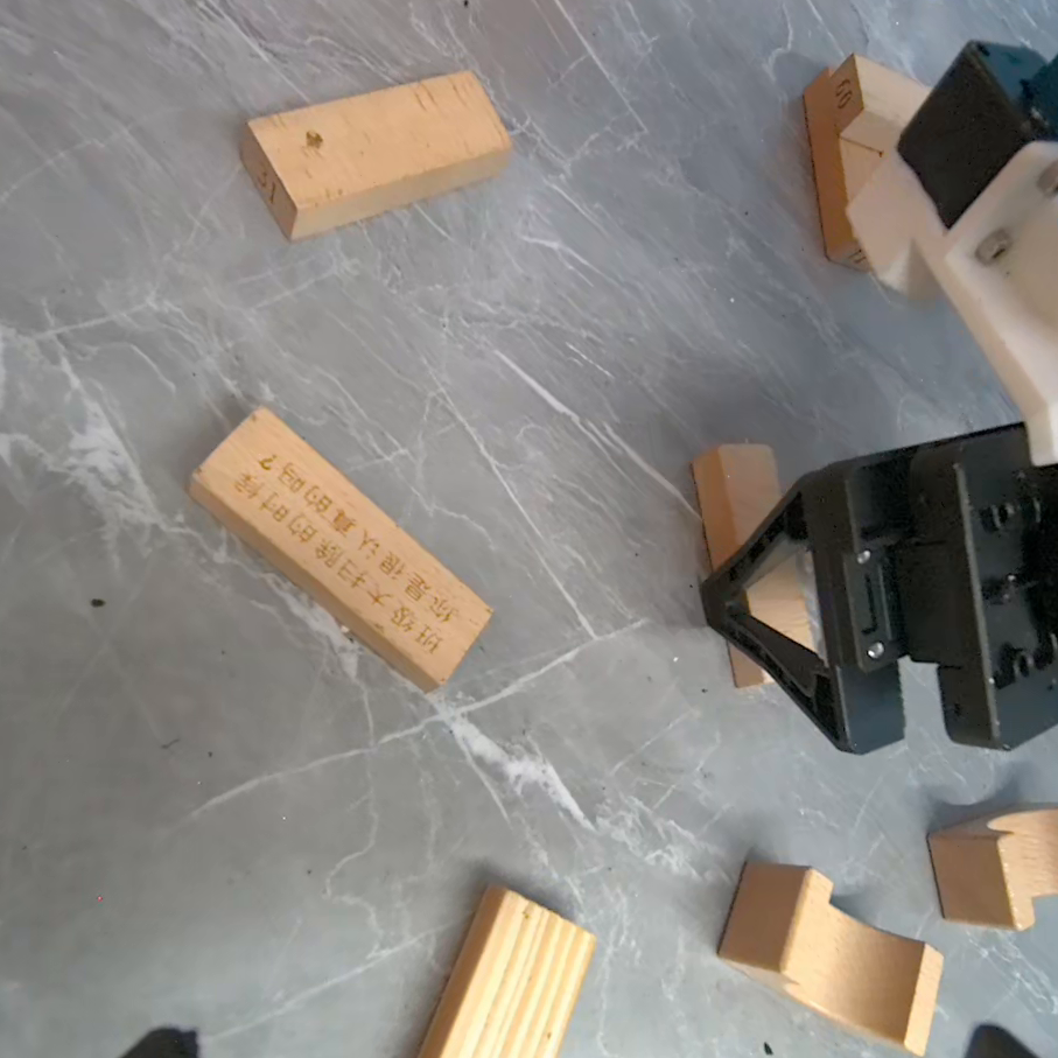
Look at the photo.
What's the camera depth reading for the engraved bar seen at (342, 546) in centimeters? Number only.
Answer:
20
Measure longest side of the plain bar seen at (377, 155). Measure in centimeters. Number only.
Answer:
8
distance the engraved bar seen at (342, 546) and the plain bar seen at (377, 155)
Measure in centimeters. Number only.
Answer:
11
